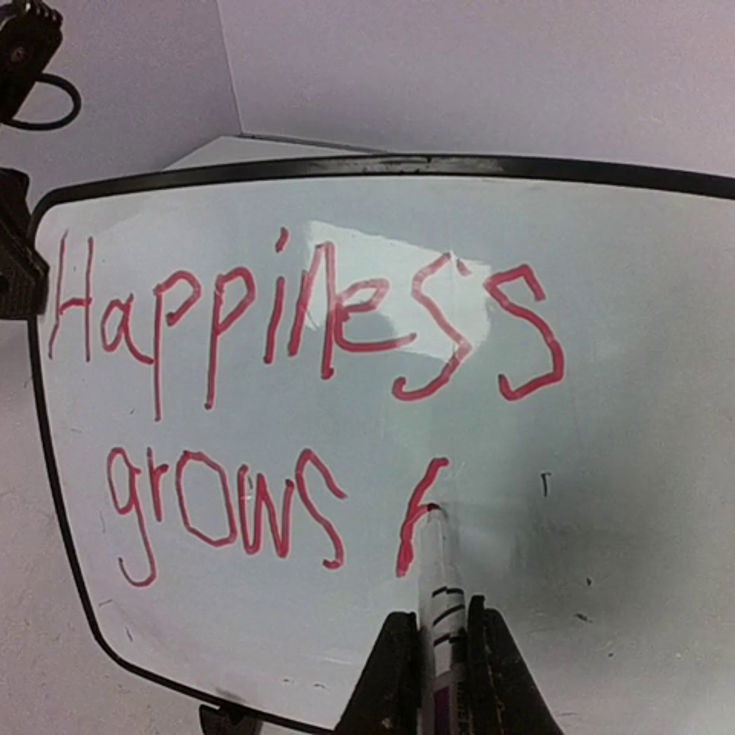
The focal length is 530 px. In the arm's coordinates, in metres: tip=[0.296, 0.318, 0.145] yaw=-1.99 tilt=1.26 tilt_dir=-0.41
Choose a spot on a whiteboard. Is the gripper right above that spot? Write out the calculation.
Whiteboard: at (633, 368)
Where the gripper would land: (459, 724)
Gap right in the picture ≈ 0.047 m
Gap up in the picture ≈ 0.061 m
Picture right, in the arm's axes = (cos(yaw), sin(yaw)) = (cos(-1.99), sin(-1.99)) = (-0.407, -0.913)
Picture up, in the arm's axes = (-sin(yaw), cos(yaw)) = (0.913, -0.407)
Move = gap right * picture right + gap up * picture up = 0.047 * (-0.407, -0.913) + 0.061 * (0.913, -0.407) = (0.037, -0.068) m
Target = tip + move = (0.296, 0.318) + (0.037, -0.068) = (0.333, 0.250) m
Length of the move = sqrt(0.037^2 + (-0.068)^2) = 0.077 m
Lined up (within 0.02 m)? 0.077 >= 0.02, so no
